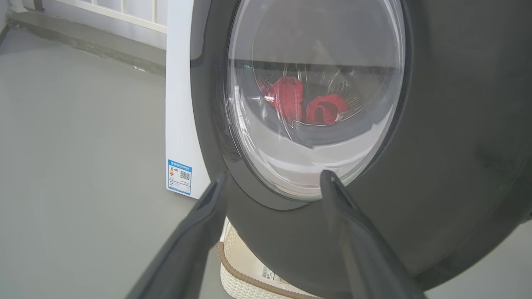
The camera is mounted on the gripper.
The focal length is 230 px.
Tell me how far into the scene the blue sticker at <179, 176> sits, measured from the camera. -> approximately 58.2 cm
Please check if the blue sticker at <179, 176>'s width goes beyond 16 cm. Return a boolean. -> false
